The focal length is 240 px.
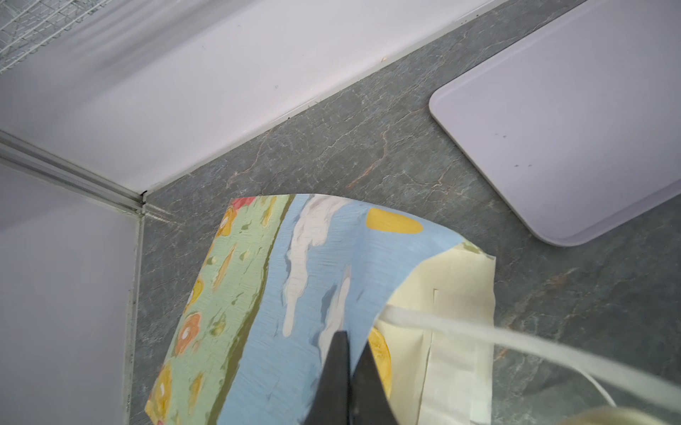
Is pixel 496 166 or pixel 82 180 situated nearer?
pixel 496 166

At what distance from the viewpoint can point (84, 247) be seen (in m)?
0.43

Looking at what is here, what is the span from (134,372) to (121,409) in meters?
0.09

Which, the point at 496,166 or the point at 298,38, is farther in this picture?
the point at 298,38

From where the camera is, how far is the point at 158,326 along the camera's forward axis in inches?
15.01

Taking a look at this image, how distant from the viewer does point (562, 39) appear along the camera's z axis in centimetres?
36.2

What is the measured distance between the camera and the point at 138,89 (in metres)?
0.38

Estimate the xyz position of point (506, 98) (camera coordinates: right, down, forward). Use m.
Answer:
(0.236, -0.152, 0.350)

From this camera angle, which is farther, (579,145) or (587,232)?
(579,145)

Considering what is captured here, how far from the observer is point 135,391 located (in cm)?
35.1

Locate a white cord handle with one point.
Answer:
(479, 333)

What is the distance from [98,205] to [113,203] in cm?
2.4

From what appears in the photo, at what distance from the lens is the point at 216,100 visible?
436 mm

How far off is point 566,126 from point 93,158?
0.77 metres

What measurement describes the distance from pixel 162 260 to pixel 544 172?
23.85 inches

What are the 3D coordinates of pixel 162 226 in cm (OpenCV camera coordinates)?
(-35.2, 3.2, 46.0)

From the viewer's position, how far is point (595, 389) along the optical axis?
0.22 m

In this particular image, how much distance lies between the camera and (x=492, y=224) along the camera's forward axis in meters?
0.30
